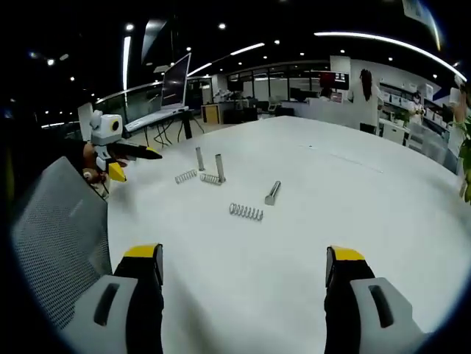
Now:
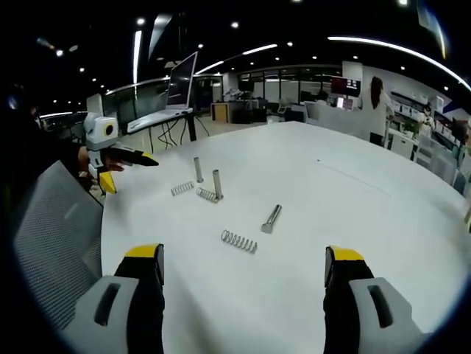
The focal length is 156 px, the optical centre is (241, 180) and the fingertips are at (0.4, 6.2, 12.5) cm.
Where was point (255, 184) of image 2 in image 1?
[254, 168]
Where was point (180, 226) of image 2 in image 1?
[187, 207]
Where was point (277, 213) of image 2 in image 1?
[278, 187]
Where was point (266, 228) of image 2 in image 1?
[269, 199]
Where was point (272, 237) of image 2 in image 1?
[275, 208]
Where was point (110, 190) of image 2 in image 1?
[119, 179]
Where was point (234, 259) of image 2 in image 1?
[240, 231]
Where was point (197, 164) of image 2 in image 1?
[199, 153]
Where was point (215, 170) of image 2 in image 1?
[218, 154]
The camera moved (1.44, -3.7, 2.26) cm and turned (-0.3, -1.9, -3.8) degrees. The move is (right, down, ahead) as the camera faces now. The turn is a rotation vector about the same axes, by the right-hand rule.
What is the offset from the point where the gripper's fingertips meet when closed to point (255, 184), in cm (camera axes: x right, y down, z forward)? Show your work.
Match in image 1: (254, 168)
Lens distortion: small
With the camera's turn undone = (254, 168) rotated by (0.3, 1.9, 3.8) degrees = (260, 168)
Disparity in y = 168 - 184 = -16 px
Pixels from centre = 168 - 180 = -12 px
Depth = (focal length * move down - pixels from centre * move ahead) / disparity = (156 * (-3.7) - (-12) * 2.26) / (-16) = (-577.2 - (-27.12)) / (-16) = -550.08 / (-16) = 34.4 cm
Right of the camera = (x - centre x) * depth / focal length = (255 - 241) * 34.4 / 156 = 3.1 cm
Down from the camera = (y - centre y) * depth / focal length = (184 - 180) * 34.4 / 156 = 0.9 cm
From the fingertips = (right, down, depth) - fingertips = (3.1, 0.9, 34.4) - (0.4, 6.2, 12.5) = (2.7, -5.3, 21.9) cm
Would closing now pinch that exact spot? no
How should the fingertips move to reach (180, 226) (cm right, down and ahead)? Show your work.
Match in image 1: (187, 207)
Lens distortion: too large to triangulate
Estimated depth: about 23.9 cm
Right of the camera: about -10.1 cm
Down from the camera: about 7.5 cm
From the fingertips = (right, down, depth) - fingertips = (-10.1, 7.5, 23.9) - (0.4, 6.2, 12.5) = (-10.5, 1.3, 11.4) cm
Would closing now pinch that exact spot? no
